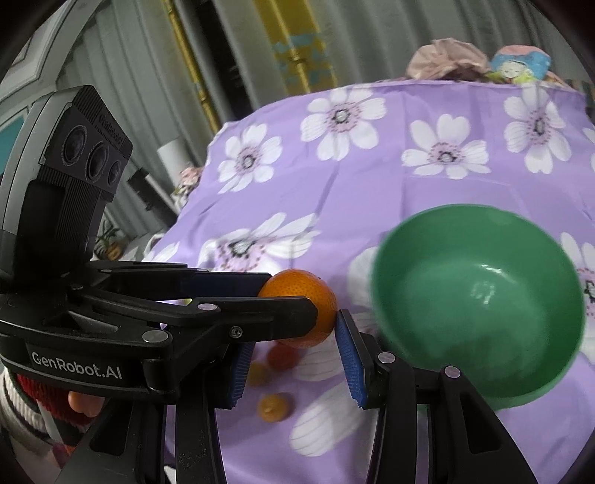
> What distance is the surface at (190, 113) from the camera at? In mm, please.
I'd estimate 1062 millimeters.
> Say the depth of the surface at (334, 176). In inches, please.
Roughly 21 inches.
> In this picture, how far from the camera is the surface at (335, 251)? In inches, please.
That's 11 inches.
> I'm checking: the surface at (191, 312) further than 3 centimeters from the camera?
yes
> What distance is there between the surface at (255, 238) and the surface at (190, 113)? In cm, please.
About 119 centimeters apart.
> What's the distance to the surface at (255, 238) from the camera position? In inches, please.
Maybe 15 inches.
